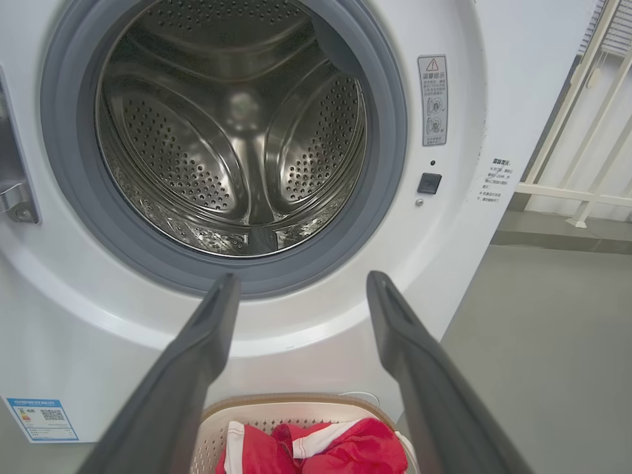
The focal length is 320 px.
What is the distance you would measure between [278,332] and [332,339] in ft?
0.243

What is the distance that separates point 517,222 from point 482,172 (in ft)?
4.718

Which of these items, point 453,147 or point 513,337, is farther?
point 513,337

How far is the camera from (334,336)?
0.430 metres

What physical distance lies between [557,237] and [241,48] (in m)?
1.630

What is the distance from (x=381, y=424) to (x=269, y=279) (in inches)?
11.06

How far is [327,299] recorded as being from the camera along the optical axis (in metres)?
0.424

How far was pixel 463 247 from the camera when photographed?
394mm

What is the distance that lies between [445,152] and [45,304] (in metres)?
0.473

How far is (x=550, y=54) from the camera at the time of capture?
0.993 feet

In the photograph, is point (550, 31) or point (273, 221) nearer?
point (550, 31)

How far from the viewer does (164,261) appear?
367mm

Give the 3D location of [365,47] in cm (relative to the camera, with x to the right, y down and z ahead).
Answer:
(4.4, -16.6, 28.7)

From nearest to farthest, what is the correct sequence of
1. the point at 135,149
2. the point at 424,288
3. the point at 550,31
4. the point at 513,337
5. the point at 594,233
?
the point at 550,31, the point at 424,288, the point at 135,149, the point at 513,337, the point at 594,233

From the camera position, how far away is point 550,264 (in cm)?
138.7

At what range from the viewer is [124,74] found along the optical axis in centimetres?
58.4

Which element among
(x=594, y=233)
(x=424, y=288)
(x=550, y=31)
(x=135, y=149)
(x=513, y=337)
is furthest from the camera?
(x=594, y=233)

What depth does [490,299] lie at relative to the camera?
1077 millimetres

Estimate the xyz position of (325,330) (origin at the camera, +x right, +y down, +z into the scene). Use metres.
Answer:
(0.015, 0.130, 0.432)

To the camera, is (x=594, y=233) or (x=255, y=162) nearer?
(x=255, y=162)

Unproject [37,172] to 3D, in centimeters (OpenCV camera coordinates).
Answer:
(-26.5, -6.3, 29.0)

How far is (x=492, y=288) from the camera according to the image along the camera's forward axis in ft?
3.740

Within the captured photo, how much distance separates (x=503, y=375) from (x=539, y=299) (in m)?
0.490
